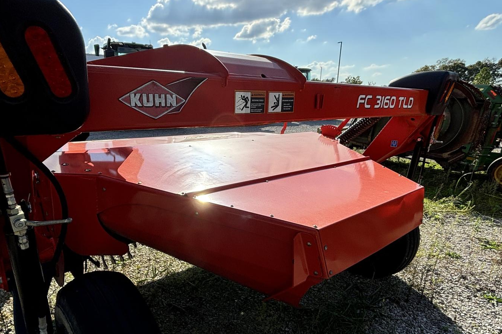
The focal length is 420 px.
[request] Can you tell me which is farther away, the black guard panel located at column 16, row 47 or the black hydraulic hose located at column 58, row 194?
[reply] The black hydraulic hose.
